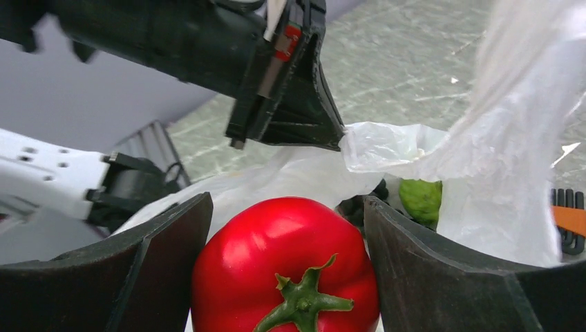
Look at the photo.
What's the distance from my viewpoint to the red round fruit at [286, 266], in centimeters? About 9.7 centimeters.
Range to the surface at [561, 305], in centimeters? About 4.2 centimeters.
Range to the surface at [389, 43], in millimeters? About 567 millimeters.
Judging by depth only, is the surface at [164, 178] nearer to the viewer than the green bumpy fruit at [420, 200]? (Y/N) N.
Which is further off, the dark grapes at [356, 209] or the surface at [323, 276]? The dark grapes at [356, 209].
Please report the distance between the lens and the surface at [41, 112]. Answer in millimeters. About 517 millimeters.
